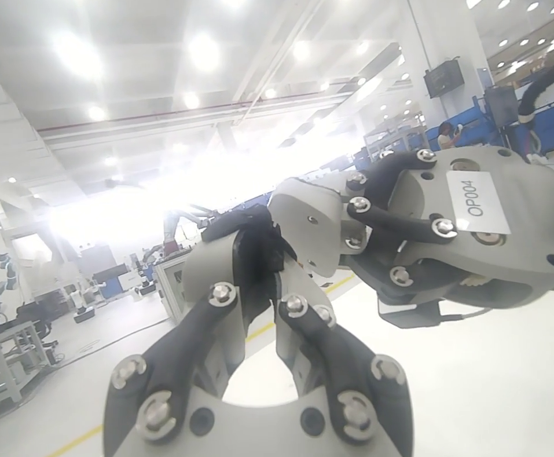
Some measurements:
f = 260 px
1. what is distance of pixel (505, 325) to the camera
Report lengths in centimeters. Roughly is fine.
43 cm.
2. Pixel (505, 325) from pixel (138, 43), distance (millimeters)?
7319 mm.
